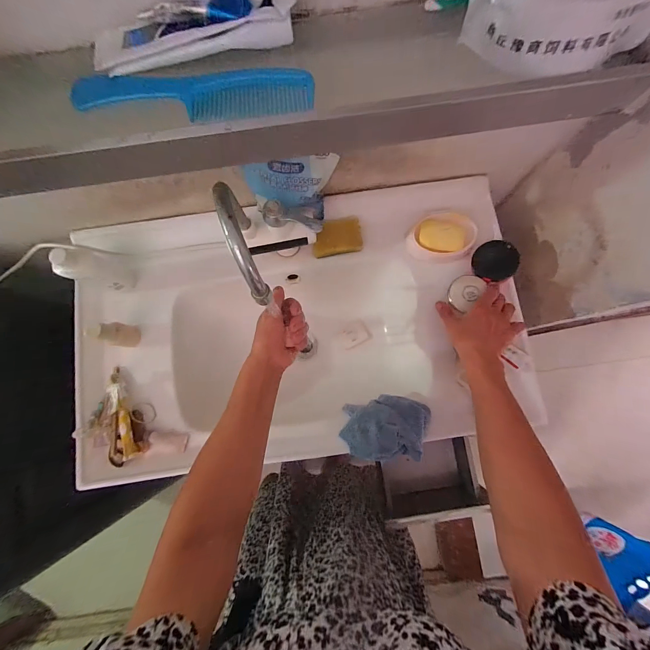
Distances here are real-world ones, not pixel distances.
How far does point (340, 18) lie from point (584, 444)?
59.73 inches

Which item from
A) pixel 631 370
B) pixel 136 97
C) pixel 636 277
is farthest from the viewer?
pixel 631 370

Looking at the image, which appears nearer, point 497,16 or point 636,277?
point 497,16

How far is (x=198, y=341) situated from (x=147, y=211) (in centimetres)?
24.8

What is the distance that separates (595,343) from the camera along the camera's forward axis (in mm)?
1108

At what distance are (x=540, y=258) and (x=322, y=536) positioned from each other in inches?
25.85

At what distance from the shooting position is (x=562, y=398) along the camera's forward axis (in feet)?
3.903

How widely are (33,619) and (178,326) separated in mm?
1261

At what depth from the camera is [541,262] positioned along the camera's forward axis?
0.570m

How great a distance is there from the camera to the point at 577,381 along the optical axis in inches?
45.55

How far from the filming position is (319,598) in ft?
1.275

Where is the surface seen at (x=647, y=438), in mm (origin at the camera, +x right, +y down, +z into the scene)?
(1139, 402, 1049)

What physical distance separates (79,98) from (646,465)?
67.15 inches

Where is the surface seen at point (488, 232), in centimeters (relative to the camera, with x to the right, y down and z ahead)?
(30.8, -17.4, 56.0)

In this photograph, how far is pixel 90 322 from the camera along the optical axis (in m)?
0.543

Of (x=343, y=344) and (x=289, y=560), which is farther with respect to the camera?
(x=343, y=344)

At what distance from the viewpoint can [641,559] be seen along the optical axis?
828 mm

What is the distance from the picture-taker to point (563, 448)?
1185 mm

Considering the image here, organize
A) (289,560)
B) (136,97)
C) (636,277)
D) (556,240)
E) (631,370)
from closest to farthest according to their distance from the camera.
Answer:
(136,97) → (636,277) → (289,560) → (556,240) → (631,370)

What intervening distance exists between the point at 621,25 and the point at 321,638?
530 mm

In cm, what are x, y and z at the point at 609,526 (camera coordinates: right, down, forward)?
(89.1, 63.3, 93.0)

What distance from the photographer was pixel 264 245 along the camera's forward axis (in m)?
0.496

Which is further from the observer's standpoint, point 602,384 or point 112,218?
point 602,384
